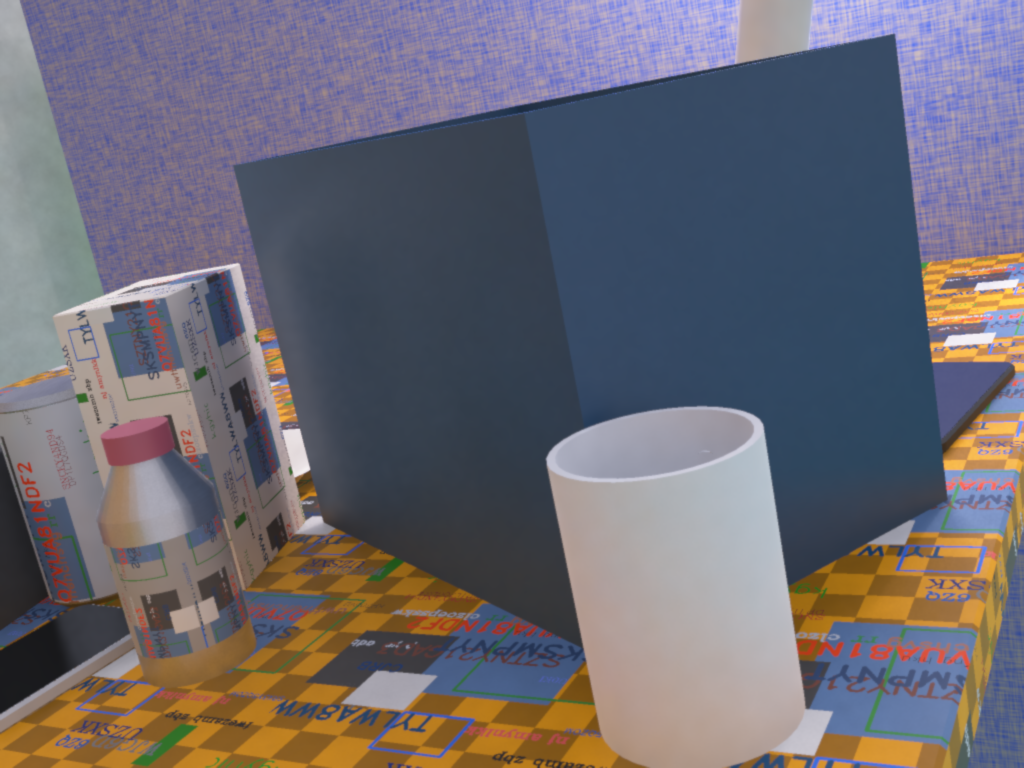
1. What distance separates the mug at x=680, y=585 from the camera (mm)? Format: JSON
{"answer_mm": 368}
2. Point x=193, y=408 or the bottle at x=171, y=559: which one is farther away from the camera? Format: JSON
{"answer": "point x=193, y=408"}
3. How far does the camera sit from point x=664, y=466 (mm)? Format: JSON
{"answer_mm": 432}
4. camera to the box at x=201, y=390 distance pls
(Unit: mm) Format: JSON
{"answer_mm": 606}
5. Is point x=337, y=338 farther from the camera than point x=615, y=371? Format: JSON
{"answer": true}
